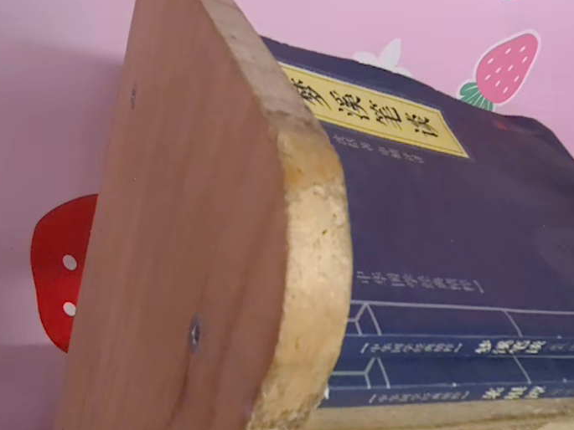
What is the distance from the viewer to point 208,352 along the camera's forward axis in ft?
0.433

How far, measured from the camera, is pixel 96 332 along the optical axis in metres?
0.259

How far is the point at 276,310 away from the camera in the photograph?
104 mm

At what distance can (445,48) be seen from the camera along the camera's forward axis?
488 millimetres

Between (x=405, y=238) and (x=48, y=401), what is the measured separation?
1.559ft

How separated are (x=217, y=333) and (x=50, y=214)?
1.137 feet

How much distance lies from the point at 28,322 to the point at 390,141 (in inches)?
15.23

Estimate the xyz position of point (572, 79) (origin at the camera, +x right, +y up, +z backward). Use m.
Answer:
(0.295, 0.128, -0.568)

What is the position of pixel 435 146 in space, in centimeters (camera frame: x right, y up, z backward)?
(6.0, 2.4, -22.2)

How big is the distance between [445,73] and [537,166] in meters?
0.278

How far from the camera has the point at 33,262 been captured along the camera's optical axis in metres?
0.450

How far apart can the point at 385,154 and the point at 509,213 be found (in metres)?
0.051

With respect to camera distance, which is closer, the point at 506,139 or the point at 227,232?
the point at 227,232

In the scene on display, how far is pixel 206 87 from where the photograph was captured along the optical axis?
0.152m

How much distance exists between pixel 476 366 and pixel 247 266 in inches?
2.89

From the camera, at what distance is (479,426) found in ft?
0.484

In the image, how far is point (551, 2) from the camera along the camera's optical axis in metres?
0.503

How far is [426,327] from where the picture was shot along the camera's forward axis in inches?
5.67

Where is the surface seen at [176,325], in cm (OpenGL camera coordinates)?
(-3.0, -2.9, -15.6)
